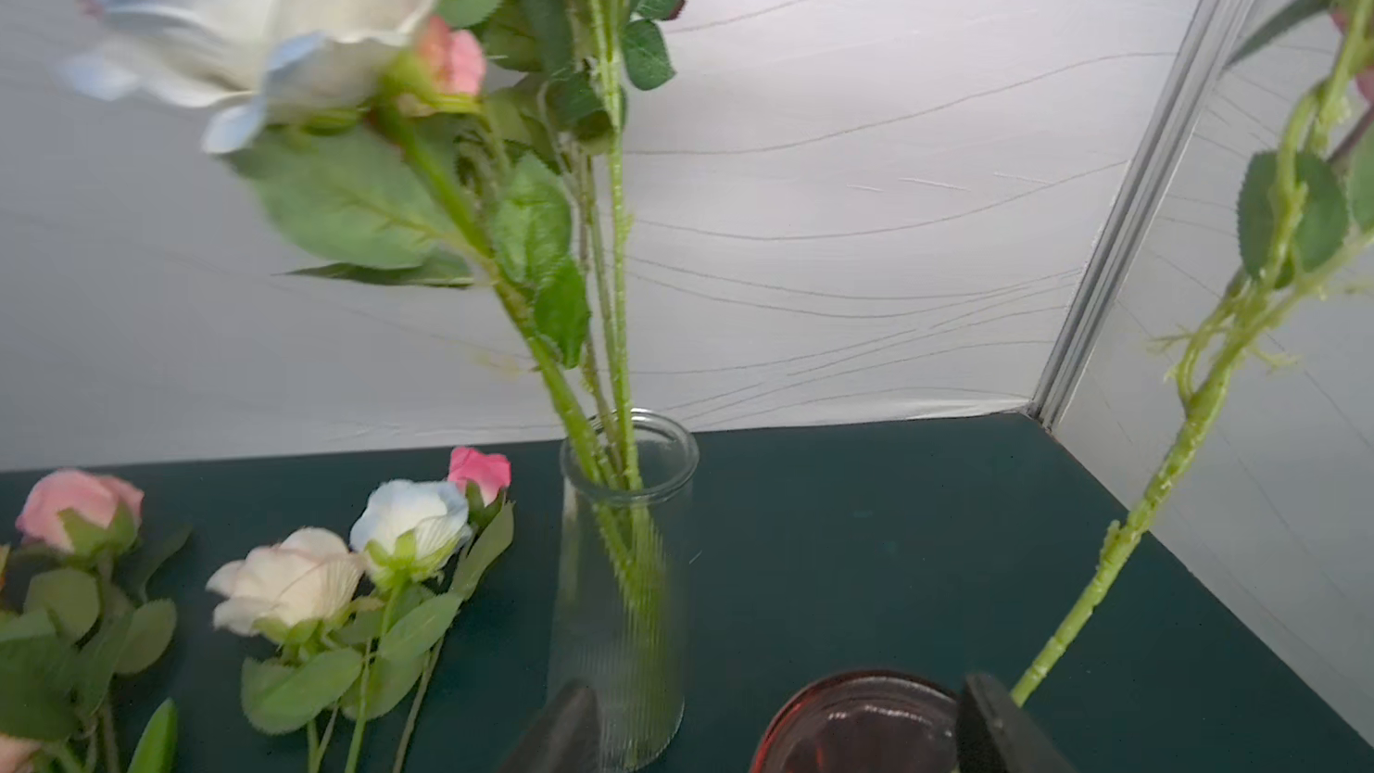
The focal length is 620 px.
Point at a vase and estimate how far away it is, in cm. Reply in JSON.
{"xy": [628, 556], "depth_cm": 31.1}
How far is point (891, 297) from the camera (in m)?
0.667
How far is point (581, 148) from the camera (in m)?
0.285
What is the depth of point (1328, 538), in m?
0.538
